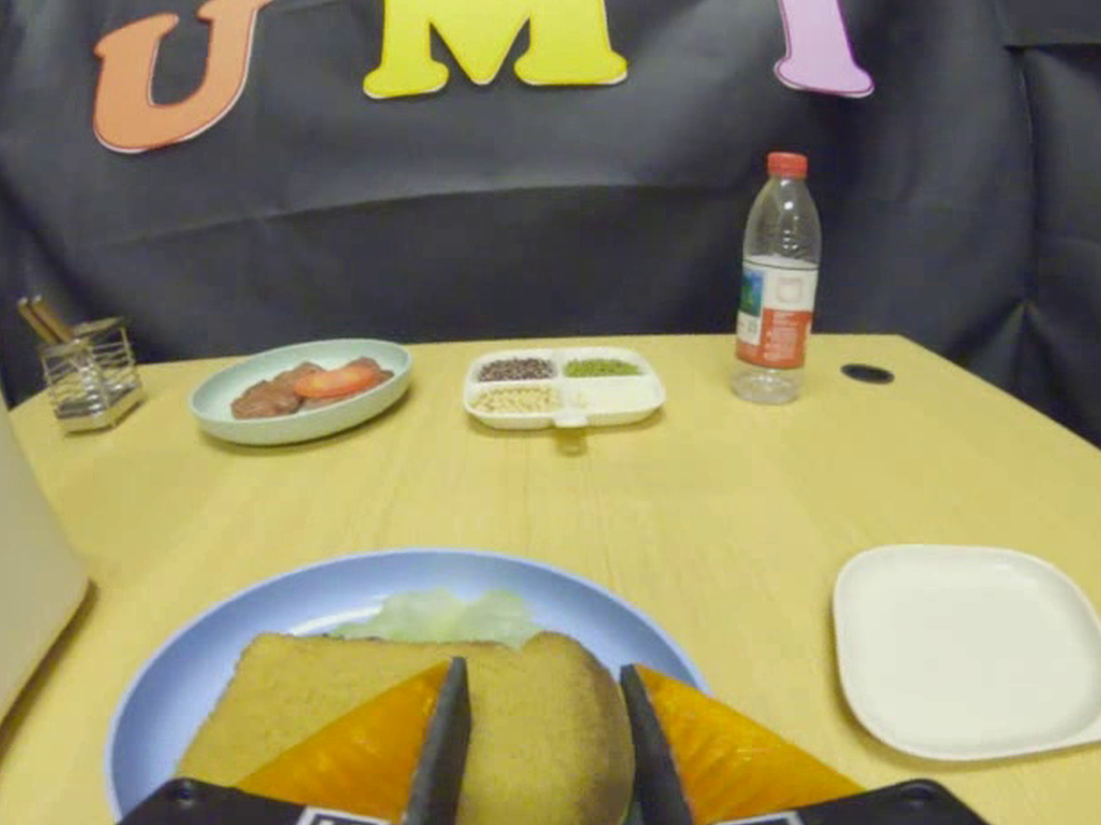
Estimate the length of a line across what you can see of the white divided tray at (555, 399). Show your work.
True size: about 16.8 cm
Edges: (464, 391), (660, 383)
Apparent size = sqrt((660 - 464)^2 + (391 - 383)^2) = 196 px
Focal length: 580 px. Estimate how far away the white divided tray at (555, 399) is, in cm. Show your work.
Distance = focal length * true size / apparent size = 580 * 16.8 / 196 = 49.7 cm
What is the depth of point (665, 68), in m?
0.640
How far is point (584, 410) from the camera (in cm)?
43.7
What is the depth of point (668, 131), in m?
0.682
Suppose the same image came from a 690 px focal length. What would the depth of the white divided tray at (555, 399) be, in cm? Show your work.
Distance = focal length * true size / apparent size = 690 * 16.8 / 196 = 59.1 cm
